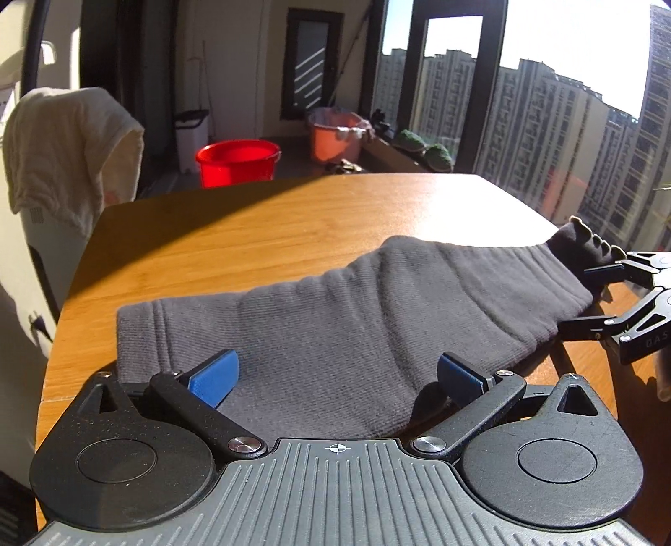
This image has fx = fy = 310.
### How far from the camera would you say the spot at (126, 210) is?
Roughly 29.5 cm

### How far apart, point to point, are the spot at (500, 78) and the spot at (105, 106)?
Roughly 140.1 cm

### does the spot at (331, 371) sit further than 8.1 cm away from the lens
(Y/N)
Y

